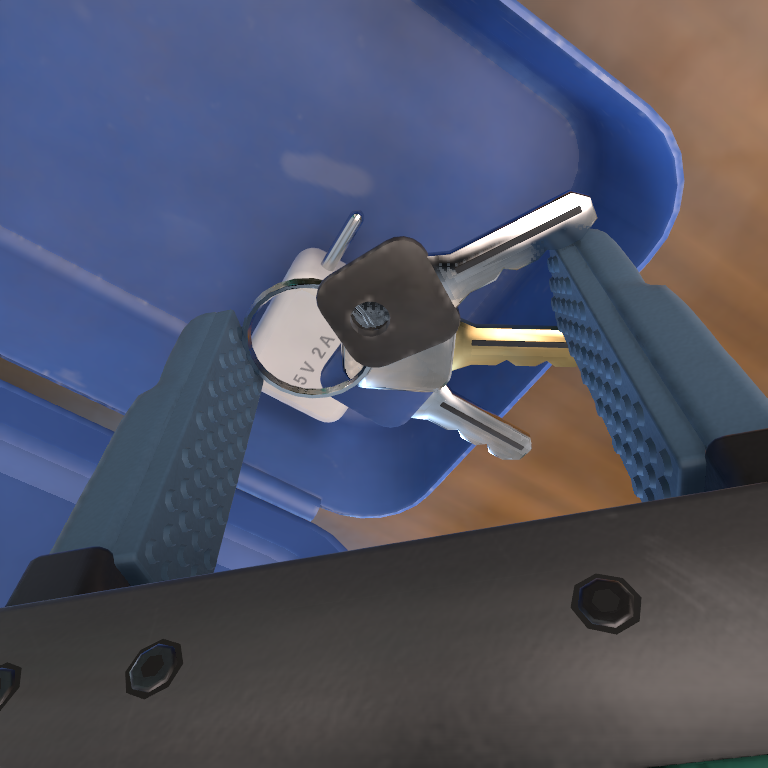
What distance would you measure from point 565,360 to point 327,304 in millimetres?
49

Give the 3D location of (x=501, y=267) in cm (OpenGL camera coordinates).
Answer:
(2.1, 2.1, -10.8)

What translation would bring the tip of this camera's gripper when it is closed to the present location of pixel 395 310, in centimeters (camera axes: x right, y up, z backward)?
(0.0, 0.0, 0.8)

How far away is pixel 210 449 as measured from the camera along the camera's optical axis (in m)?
0.10

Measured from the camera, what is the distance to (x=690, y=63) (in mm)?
155

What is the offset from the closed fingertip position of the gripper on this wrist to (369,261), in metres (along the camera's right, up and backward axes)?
(-0.005, 0.007, 0.014)

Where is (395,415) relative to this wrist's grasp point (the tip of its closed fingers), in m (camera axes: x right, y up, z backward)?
(0.000, -0.021, -0.012)

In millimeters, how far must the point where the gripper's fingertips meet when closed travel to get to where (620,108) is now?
66

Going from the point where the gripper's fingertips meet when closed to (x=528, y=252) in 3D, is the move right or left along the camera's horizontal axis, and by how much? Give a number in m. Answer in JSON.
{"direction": "right", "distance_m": 0.023}

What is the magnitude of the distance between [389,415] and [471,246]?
0.141ft

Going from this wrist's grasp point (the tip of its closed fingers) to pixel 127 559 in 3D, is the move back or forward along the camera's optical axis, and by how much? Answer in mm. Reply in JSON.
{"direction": "back", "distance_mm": 49}

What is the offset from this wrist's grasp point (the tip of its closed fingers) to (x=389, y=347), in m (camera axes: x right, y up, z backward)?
(-0.001, -0.007, 0.004)

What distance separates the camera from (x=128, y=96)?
163 millimetres

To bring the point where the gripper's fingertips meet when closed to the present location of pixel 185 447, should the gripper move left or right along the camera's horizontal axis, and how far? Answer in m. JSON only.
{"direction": "left", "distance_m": 0.031}

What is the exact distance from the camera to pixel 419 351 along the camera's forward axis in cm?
11.8

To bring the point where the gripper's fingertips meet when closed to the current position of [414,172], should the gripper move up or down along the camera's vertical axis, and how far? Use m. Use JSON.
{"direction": "up", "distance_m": 0.045}

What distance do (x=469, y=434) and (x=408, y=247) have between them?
49mm

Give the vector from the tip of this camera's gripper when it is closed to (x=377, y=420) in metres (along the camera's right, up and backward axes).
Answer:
(-0.004, -0.022, -0.013)

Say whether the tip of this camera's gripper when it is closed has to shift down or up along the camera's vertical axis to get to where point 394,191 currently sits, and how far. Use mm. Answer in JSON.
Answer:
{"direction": "up", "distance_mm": 41}

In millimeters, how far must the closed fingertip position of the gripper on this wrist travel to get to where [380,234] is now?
67
